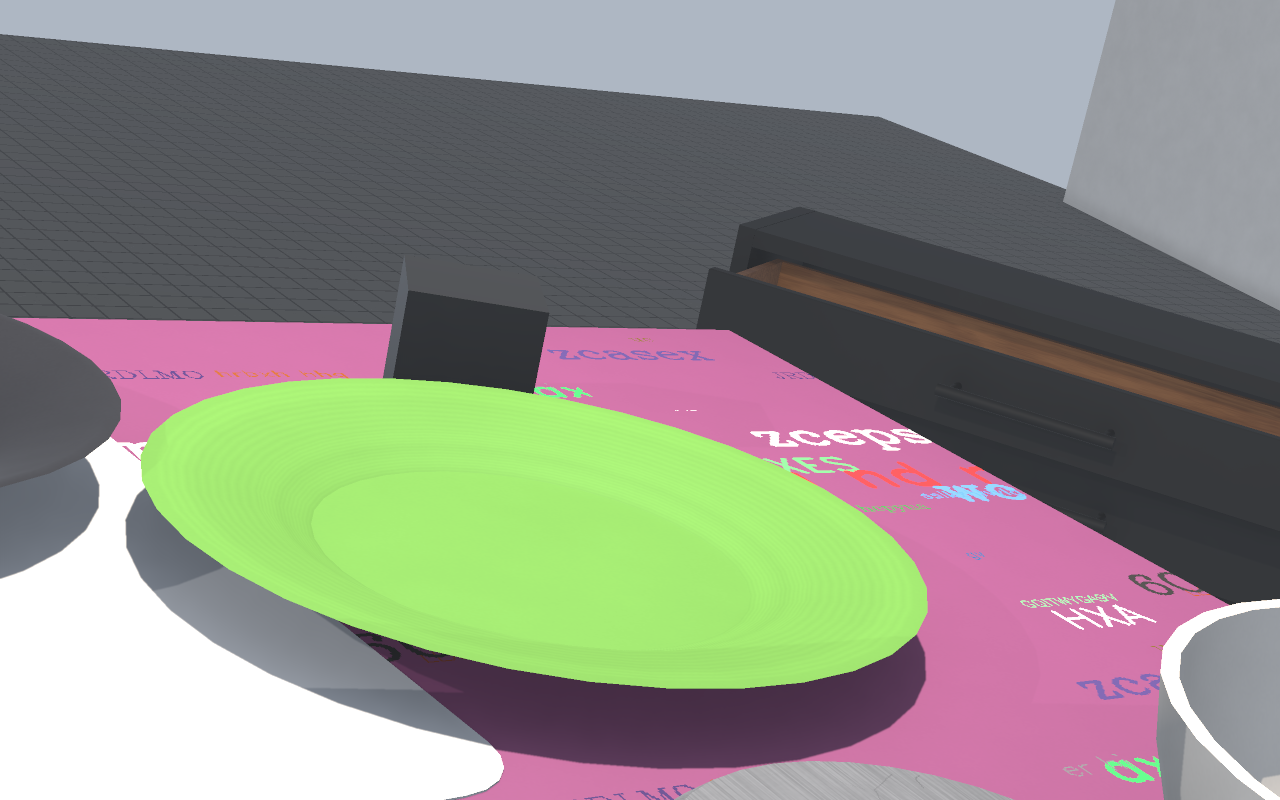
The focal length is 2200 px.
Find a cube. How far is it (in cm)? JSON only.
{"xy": [466, 326], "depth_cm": 54.9}
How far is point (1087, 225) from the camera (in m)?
5.453
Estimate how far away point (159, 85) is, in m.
4.775
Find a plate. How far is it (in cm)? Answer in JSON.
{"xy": [534, 533], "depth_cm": 49.0}
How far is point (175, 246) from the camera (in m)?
3.529
